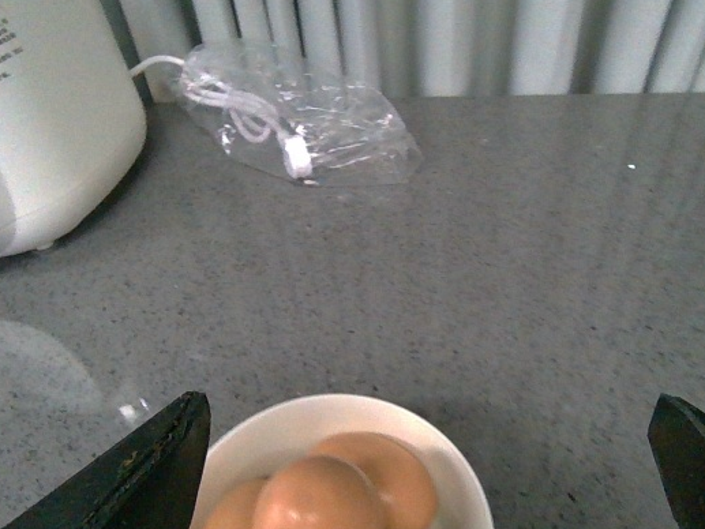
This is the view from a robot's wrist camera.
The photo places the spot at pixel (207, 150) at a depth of 0.49 m.
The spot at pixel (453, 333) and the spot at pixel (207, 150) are 0.30 m apart.
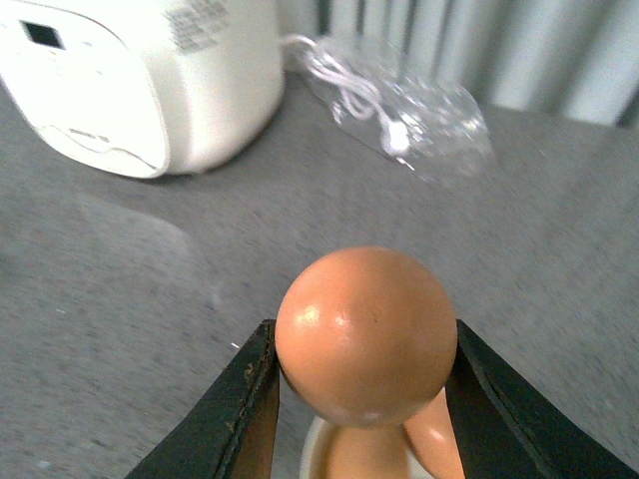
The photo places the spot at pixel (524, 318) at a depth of 0.28 m.
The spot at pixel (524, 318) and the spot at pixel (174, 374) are 0.24 m apart.
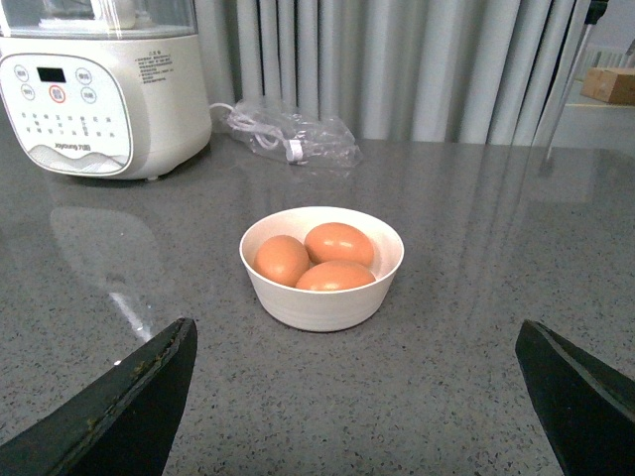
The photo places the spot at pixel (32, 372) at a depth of 0.24 m.
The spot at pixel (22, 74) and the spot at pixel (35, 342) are 0.32 m apart.
